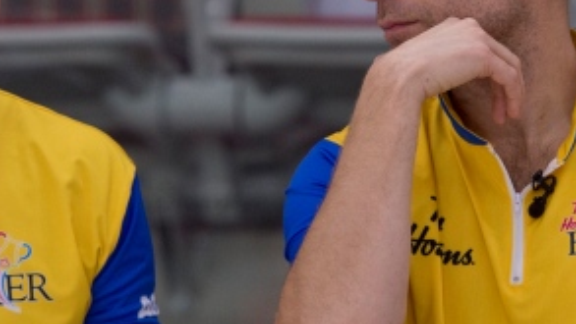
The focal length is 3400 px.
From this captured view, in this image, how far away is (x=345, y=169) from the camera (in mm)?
4434

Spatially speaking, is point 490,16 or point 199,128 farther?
point 199,128

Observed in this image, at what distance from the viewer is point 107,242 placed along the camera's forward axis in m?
4.55

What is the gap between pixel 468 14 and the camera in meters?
4.64

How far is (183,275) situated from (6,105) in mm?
3309

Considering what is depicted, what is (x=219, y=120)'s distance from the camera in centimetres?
801

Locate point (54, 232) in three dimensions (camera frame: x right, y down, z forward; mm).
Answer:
(-312, 95, 4542)

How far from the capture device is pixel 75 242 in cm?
453

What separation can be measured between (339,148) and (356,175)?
1.72ft

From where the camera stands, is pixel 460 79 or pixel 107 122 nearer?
pixel 460 79

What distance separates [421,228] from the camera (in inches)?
185

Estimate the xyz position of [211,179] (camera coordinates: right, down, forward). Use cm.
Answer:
(-18, 4, 801)

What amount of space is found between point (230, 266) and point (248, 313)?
13cm

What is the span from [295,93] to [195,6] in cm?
32

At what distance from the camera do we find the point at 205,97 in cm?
802

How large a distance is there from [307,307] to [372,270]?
125mm

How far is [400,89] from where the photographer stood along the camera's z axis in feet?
14.5

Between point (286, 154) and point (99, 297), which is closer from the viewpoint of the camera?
point (99, 297)

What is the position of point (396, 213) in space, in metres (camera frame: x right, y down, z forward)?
(0.14, 0.07, 4.35)

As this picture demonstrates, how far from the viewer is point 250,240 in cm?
800

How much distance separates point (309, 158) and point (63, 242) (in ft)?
1.82
